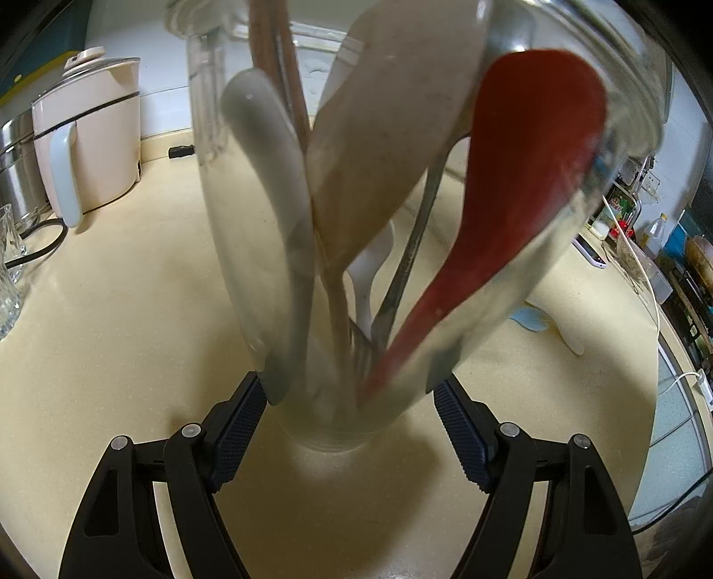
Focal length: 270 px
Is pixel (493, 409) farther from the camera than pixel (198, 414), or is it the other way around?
Pixel (493, 409)
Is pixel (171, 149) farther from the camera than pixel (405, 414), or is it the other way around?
Pixel (171, 149)
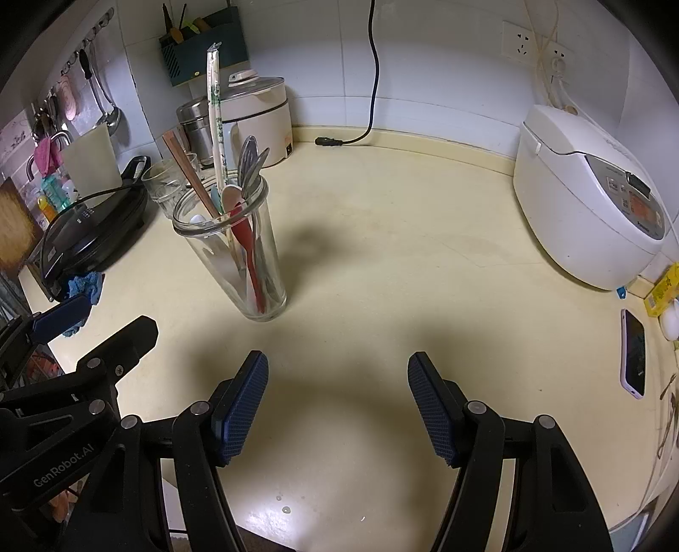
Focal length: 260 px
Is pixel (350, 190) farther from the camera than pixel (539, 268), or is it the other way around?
Pixel (350, 190)
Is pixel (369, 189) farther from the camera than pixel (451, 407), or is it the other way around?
Pixel (369, 189)
